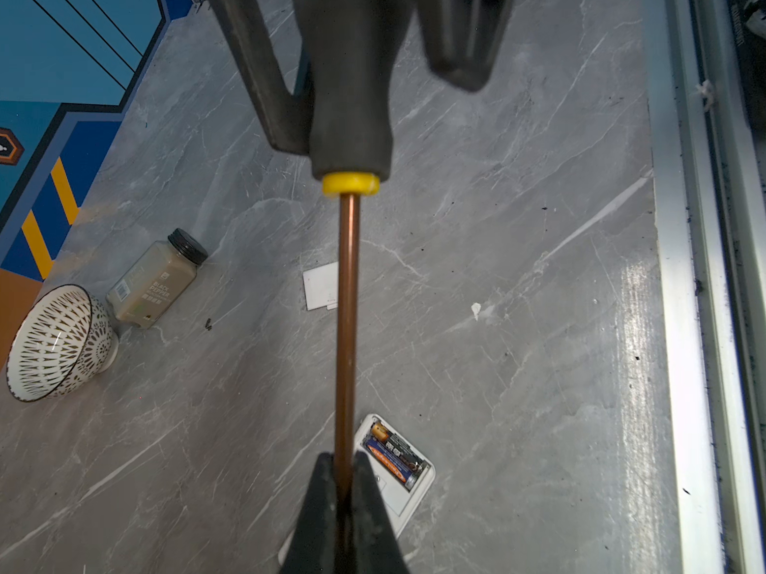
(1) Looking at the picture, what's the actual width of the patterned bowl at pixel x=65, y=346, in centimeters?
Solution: 12.1cm
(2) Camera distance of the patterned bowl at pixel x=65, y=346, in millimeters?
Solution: 384mm
